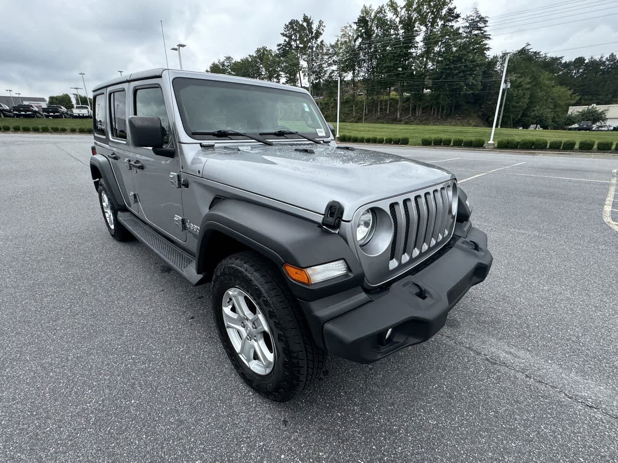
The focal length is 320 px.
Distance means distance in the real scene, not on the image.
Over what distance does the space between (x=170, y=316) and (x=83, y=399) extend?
89cm

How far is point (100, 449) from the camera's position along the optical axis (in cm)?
161

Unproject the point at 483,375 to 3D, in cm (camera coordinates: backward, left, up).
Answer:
(-209, -114, -95)

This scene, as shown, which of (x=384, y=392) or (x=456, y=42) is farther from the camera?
(x=456, y=42)

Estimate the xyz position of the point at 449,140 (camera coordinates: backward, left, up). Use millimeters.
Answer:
(-22484, -9907, 6401)

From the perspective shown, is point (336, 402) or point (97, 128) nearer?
point (336, 402)

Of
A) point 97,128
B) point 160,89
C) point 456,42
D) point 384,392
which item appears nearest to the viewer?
point 384,392

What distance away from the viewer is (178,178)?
2434 millimetres

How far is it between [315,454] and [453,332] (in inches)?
57.8

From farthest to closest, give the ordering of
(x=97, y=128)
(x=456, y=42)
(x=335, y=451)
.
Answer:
(x=456, y=42) > (x=97, y=128) > (x=335, y=451)

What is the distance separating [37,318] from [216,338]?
5.16ft

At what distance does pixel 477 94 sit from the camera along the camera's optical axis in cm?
5434

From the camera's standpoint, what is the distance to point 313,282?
1443 millimetres

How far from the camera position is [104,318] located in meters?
2.69

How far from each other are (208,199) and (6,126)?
129 ft

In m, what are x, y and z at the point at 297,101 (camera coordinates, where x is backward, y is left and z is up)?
(-3.30, 0.12, 1.34)

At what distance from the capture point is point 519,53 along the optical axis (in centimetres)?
6550

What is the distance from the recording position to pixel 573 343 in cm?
239

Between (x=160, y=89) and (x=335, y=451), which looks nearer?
(x=335, y=451)

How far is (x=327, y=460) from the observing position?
1588 mm

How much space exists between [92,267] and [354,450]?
11.1ft

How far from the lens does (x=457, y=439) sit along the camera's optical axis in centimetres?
168

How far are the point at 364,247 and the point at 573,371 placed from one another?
5.83 ft
